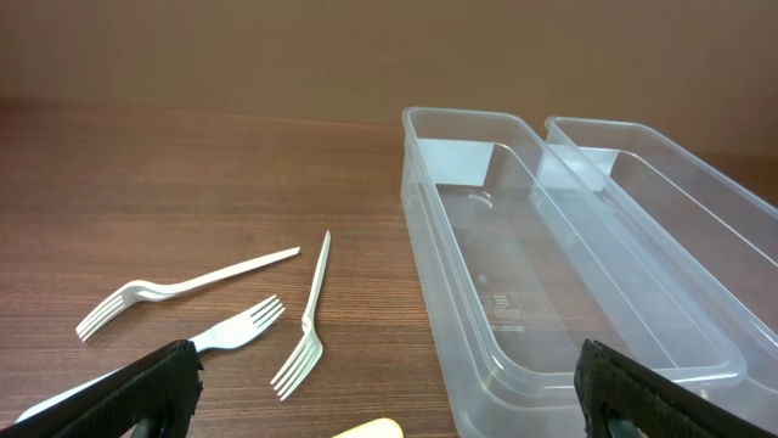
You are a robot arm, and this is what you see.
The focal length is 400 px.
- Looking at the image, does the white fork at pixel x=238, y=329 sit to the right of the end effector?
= No
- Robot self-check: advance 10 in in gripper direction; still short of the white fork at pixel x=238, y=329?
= No
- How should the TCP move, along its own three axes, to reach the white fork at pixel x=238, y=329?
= 4.3 in left; 4.9 in down; 5.9 in forward
